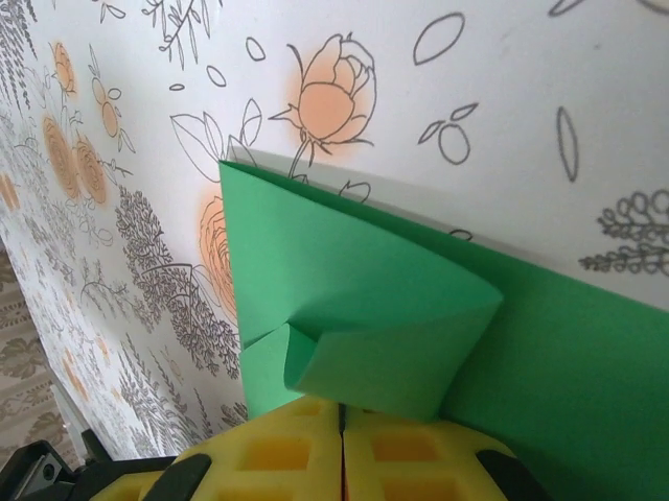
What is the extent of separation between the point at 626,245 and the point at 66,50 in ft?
0.595

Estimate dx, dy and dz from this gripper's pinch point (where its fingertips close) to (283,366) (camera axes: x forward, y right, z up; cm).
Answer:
(0.7, -1.4, 0.7)

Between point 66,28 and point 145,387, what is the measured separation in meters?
0.173

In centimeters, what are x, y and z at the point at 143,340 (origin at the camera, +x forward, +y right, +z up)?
(19.6, -9.4, -4.4)

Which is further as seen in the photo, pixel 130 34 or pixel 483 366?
pixel 130 34

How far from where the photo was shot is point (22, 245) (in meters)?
0.377

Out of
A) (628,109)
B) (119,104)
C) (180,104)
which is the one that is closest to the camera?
(628,109)

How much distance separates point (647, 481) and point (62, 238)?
29.2cm

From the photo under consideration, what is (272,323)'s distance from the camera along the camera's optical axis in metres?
0.101

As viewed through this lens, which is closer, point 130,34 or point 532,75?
point 532,75

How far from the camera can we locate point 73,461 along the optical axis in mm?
651

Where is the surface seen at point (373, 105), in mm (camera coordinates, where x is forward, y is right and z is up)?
(64, 6, 23)

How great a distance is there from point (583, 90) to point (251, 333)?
9.2cm

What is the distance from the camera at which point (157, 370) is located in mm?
195

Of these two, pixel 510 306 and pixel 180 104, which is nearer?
pixel 510 306

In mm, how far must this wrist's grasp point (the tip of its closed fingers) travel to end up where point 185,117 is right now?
81

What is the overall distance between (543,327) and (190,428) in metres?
0.179

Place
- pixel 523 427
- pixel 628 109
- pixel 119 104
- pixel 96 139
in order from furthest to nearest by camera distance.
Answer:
pixel 96 139, pixel 119 104, pixel 523 427, pixel 628 109

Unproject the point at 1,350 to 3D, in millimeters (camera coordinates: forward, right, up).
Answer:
(574, -478, -142)

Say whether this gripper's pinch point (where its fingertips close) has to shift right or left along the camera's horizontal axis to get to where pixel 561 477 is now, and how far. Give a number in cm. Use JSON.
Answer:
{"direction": "right", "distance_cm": 3.3}

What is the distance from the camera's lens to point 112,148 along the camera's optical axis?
0.146 m

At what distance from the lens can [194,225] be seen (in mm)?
120

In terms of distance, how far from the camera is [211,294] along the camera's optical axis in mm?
127

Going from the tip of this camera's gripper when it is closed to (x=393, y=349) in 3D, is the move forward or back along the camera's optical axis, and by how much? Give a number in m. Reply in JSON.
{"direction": "back", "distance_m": 0.020}

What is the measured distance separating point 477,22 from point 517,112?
0.040 ft

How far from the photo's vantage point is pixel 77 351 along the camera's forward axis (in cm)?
34.7

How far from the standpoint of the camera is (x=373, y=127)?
6.5 centimetres
